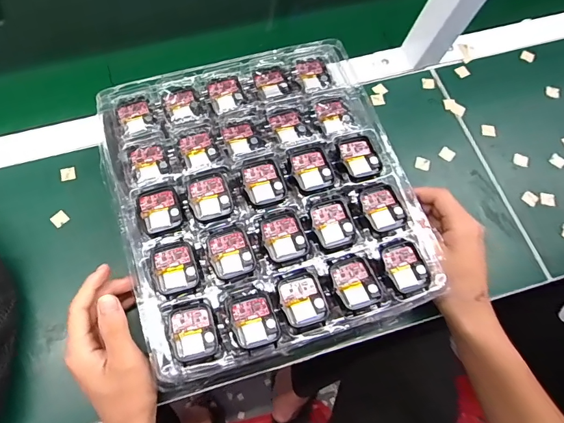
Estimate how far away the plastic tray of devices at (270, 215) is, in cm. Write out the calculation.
Opposite edges: (192, 67), (268, 370)
Physical span ≈ 29.8 cm
Span in pixels = sqrt((268 - 192)^2 + (370 - 67)^2) = 312 px
Focal length ≈ 410 px
Distance from the camera = focal length * physical span / span in pixels = 410 * 29.8 / 312 = 39.2 cm
